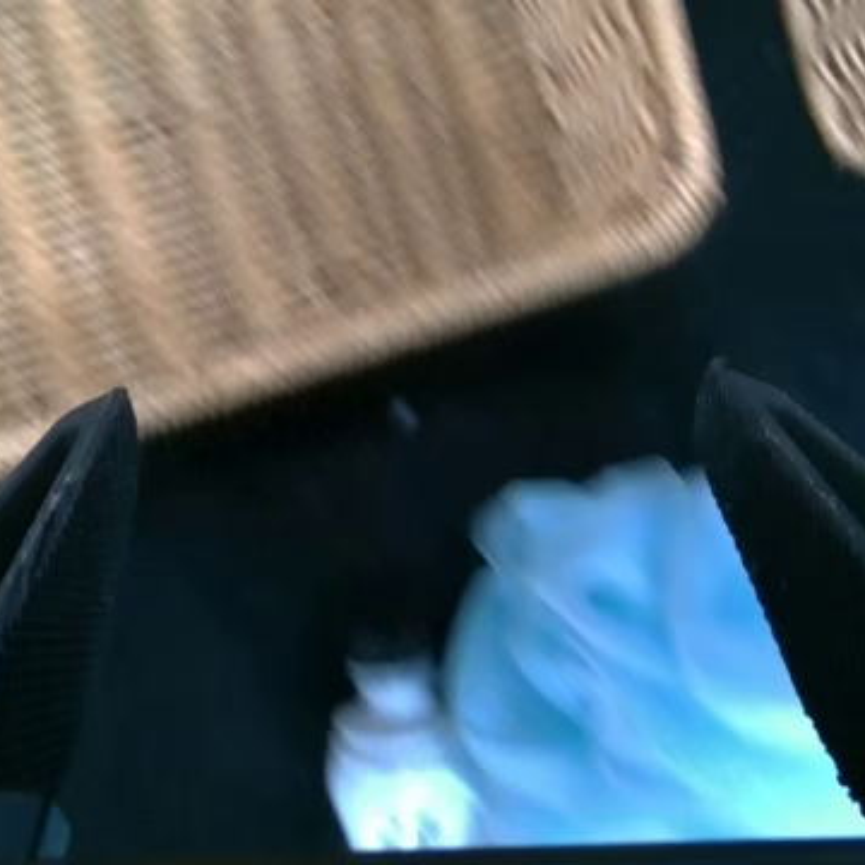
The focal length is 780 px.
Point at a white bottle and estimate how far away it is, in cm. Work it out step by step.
Location: (402, 796)
Opposite edges: (329, 757), (453, 751)
Apparent size = sqrt((453 - 329)**2 + (757 - 751)**2) = 124 px
True size ~ 3.6 cm
Depth = focal length * true size / apparent size = 780 * 3.6 / 124 = 22.6 cm
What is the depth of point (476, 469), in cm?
25.3
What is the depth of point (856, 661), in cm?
8.3
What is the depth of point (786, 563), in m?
0.10
